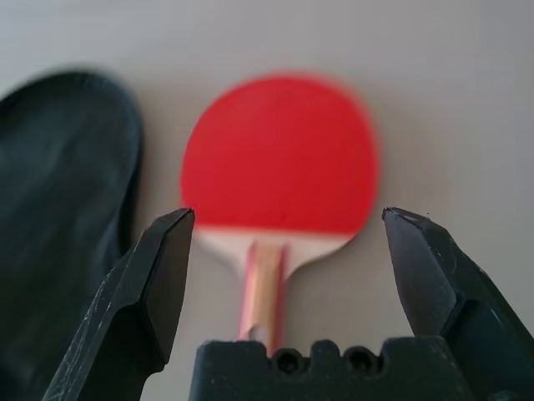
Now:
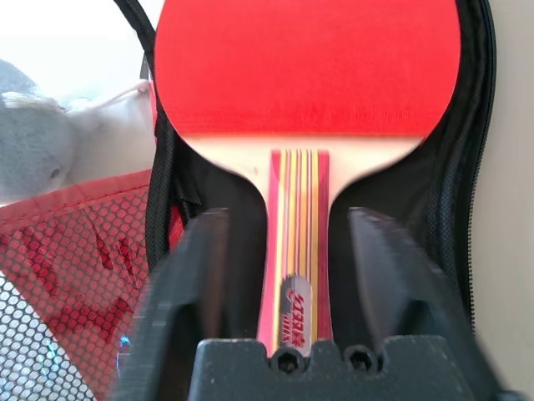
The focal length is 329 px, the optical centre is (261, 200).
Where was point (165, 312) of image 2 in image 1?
on the gripper
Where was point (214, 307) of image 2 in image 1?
on the gripper
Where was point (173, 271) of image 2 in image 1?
on the gripper
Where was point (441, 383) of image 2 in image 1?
on the gripper
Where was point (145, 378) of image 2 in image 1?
on the gripper
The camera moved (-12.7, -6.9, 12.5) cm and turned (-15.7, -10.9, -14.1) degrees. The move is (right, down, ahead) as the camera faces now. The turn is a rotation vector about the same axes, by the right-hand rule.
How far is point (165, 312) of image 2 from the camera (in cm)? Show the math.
Match in image 1: it moves with the camera, so can't triangulate
Estimated depth ~ 7.5 cm
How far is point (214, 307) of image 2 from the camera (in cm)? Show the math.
Match in image 1: it moves with the camera, so can't triangulate
Estimated depth ~ 8.9 cm
